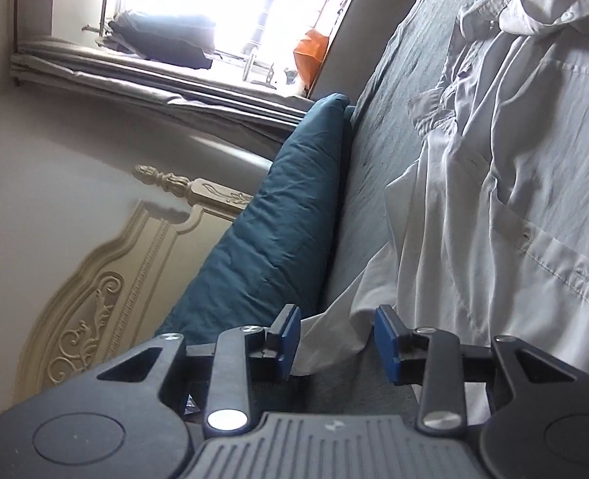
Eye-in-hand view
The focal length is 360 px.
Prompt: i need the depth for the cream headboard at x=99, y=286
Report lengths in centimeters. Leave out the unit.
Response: 123.8

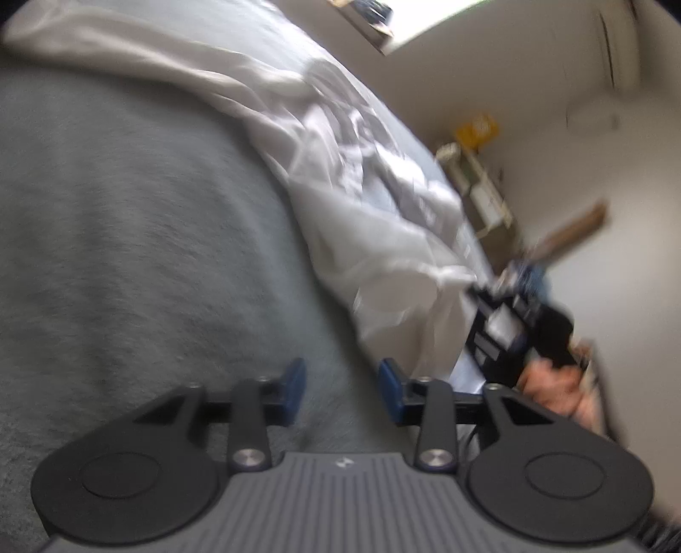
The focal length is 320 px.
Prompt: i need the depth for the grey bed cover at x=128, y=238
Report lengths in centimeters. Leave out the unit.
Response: 12.4

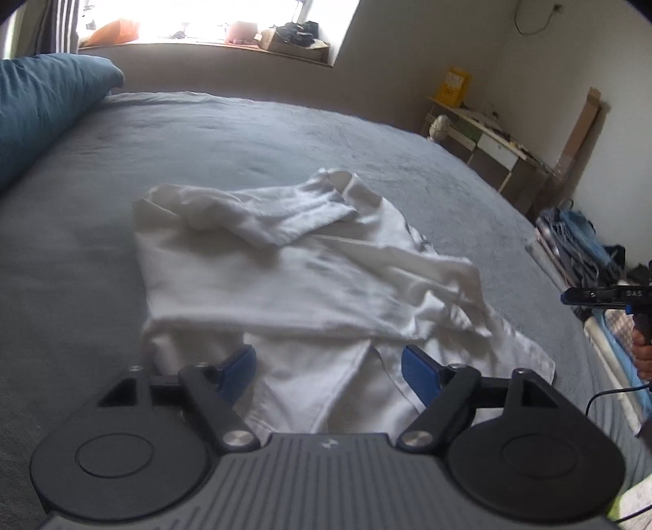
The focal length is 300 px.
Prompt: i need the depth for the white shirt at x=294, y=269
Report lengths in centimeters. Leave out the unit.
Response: 33.2

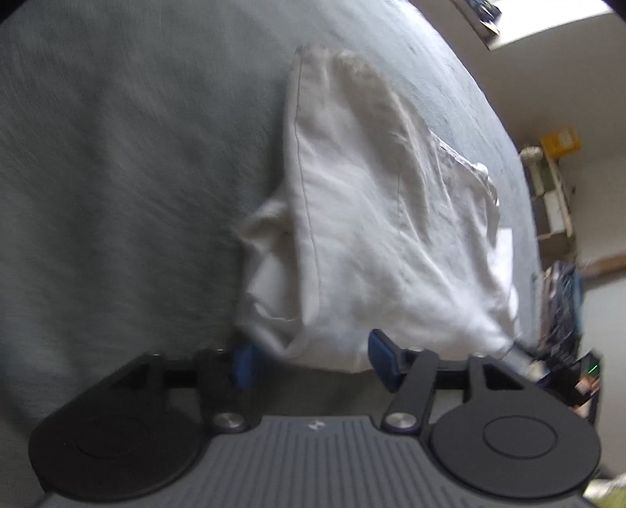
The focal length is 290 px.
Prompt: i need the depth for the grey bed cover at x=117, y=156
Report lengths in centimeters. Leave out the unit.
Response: 11.2

